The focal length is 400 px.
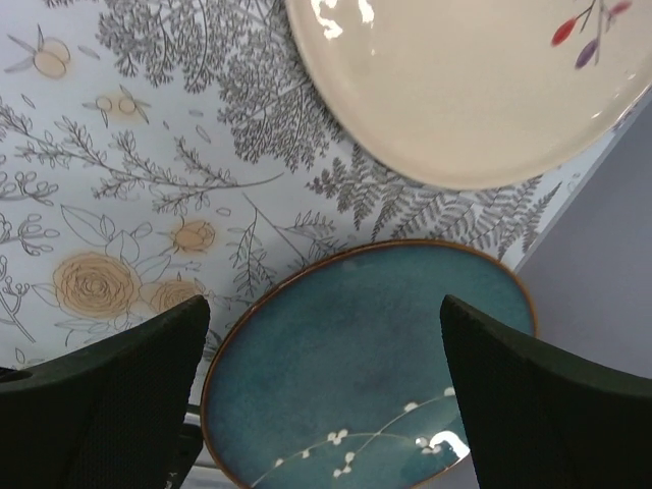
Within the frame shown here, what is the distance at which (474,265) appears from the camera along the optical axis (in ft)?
0.72

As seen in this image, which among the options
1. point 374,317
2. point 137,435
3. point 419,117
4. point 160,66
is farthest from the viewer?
point 374,317

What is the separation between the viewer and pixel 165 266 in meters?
0.21

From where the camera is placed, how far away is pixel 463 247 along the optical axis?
0.21 m

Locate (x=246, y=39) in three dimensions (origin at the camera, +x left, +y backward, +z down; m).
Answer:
(0.034, -0.170, -0.090)

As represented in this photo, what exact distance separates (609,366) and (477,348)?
190 millimetres

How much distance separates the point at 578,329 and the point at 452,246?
0.404 ft

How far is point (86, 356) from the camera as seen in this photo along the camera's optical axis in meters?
0.09

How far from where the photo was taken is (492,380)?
9.8 centimetres

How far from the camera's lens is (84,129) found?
0.559 ft

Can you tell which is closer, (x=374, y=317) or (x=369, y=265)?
(x=369, y=265)

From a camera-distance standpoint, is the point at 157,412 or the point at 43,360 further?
the point at 43,360

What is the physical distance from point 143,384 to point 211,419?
5.76 inches

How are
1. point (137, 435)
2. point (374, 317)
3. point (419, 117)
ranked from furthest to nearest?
point (374, 317)
point (419, 117)
point (137, 435)

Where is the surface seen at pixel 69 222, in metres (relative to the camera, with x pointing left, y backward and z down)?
(0.120, -0.186, -0.012)

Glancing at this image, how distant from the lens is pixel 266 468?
0.26 meters

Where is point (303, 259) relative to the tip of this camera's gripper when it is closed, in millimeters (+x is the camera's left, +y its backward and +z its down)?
(12, -76, -13)

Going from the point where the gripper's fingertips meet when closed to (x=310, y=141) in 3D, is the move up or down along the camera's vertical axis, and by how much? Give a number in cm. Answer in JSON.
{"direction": "up", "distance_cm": 7.2}

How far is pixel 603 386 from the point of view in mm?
62

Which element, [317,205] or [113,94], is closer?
[113,94]

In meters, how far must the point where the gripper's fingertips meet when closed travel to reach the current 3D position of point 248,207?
0.08

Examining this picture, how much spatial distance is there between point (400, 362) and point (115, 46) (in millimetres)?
232

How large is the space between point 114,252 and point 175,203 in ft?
0.13

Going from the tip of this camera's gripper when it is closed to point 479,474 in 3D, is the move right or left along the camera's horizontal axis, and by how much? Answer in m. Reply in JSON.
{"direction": "right", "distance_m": 0.042}

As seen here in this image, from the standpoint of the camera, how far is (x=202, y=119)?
180 millimetres

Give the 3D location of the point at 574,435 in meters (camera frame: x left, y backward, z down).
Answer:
(-0.041, -0.065, 0.031)

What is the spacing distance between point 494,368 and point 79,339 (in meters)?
0.21
